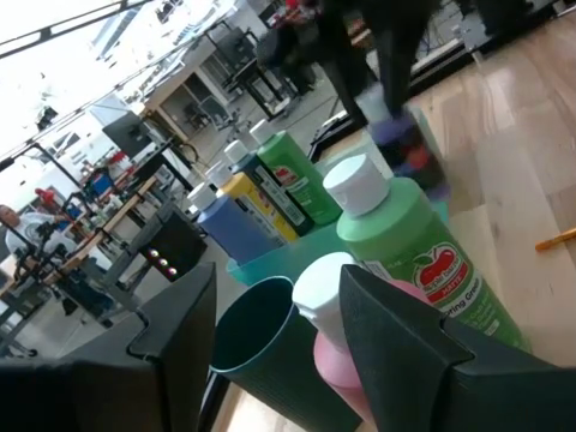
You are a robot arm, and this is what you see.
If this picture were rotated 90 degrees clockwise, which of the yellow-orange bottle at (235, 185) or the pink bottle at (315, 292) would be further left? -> the pink bottle
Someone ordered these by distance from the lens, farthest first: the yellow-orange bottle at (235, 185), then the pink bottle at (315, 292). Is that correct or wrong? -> correct
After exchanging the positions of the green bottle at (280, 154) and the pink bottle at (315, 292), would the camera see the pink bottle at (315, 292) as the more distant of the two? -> yes
